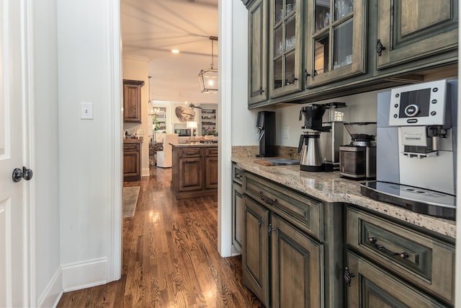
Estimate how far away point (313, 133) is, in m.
1.42
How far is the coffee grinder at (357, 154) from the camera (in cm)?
110.4
